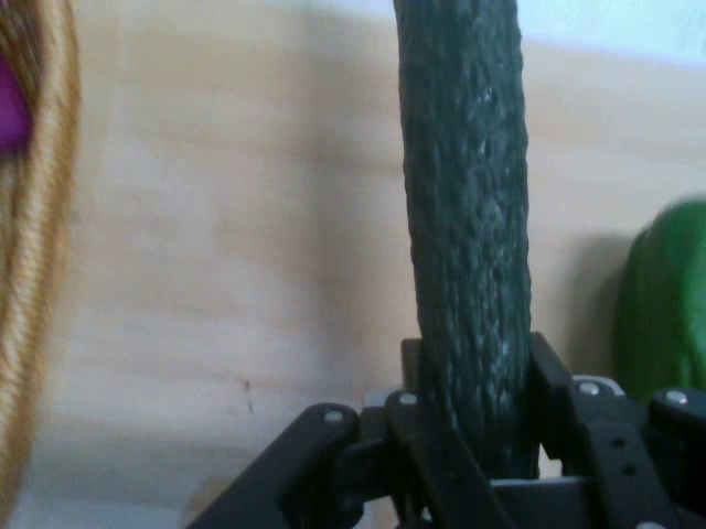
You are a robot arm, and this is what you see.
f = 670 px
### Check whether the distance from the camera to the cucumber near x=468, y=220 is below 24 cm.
yep

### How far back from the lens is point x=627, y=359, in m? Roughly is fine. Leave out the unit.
0.26

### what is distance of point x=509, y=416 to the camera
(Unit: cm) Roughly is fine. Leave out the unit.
16

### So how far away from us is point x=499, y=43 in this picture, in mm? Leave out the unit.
159

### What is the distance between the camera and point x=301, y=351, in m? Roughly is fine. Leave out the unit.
0.27

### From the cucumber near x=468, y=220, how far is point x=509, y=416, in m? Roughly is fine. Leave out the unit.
0.05

